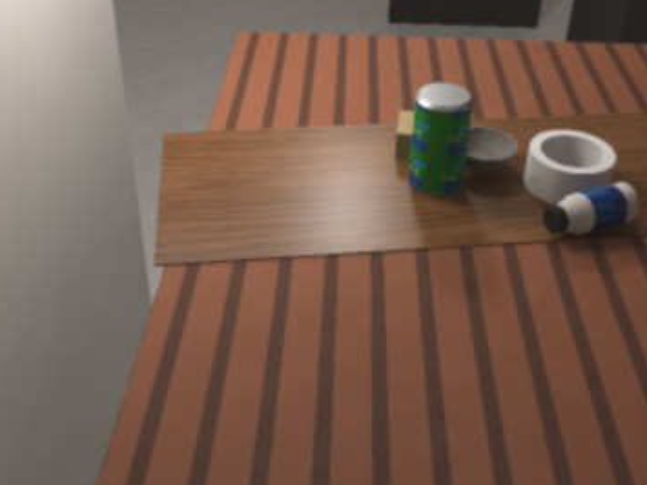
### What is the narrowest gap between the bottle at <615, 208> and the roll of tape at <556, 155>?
0.009 m

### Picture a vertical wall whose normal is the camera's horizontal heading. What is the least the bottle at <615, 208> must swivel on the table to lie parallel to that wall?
23 deg

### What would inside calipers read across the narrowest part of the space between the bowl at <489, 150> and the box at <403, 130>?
0.049 m

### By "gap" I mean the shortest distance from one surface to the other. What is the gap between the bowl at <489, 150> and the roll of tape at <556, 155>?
0.016 m

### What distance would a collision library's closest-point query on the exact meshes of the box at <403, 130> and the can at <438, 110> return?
0.023 m

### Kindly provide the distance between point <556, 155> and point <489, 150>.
0.085 m

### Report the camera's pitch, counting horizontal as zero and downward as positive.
37 deg

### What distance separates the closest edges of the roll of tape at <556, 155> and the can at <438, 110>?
0.078 m

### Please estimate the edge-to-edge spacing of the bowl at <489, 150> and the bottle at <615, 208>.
0.099 m

